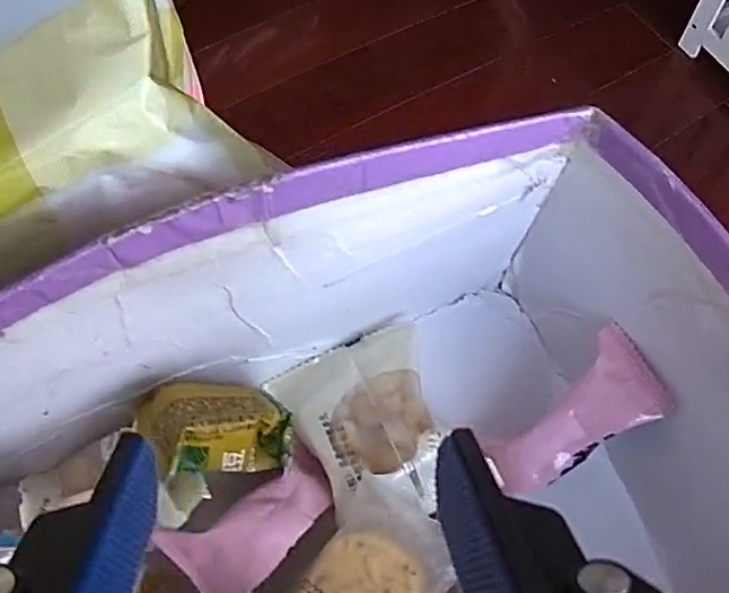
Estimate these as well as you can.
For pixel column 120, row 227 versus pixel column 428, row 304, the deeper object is pixel column 428, row 304.
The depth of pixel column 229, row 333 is 0.229 m.
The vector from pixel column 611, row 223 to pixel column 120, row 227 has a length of 0.149 m.
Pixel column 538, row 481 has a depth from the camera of 0.242 m.
